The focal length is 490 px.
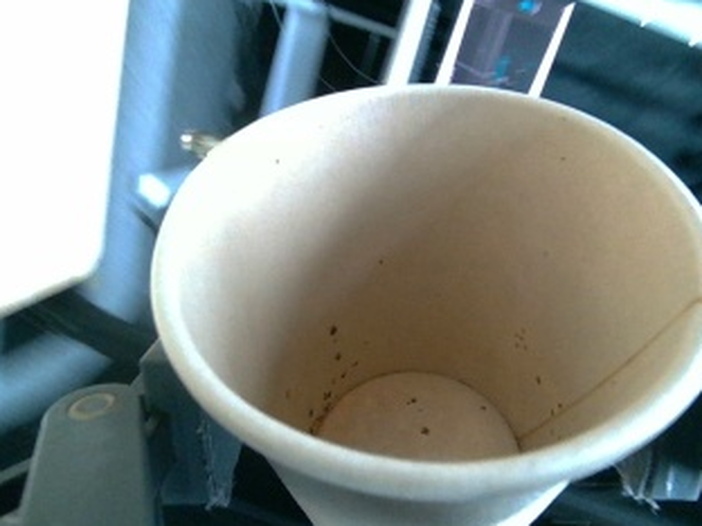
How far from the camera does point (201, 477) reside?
0.076m

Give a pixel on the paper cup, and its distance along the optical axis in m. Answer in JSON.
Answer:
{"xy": [430, 309], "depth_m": 0.141}

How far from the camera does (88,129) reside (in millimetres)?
397

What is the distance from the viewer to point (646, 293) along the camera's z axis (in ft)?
0.242

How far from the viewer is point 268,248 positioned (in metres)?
0.093

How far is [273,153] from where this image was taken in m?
0.088

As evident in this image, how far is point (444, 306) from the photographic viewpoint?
138 mm

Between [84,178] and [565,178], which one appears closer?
[565,178]

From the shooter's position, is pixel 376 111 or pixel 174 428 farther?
pixel 376 111

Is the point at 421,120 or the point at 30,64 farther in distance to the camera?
the point at 30,64

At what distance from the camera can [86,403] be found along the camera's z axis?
0.225 ft

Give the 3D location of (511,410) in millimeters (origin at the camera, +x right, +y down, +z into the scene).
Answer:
(44, 40, 131)

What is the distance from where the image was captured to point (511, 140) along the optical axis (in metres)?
0.092

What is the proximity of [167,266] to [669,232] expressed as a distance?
71mm

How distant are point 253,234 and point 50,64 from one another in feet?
1.116

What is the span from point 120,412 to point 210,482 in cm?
1.9

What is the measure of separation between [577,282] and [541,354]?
0.025 m

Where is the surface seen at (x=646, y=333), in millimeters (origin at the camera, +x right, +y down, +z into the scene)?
(45, 11, 72)
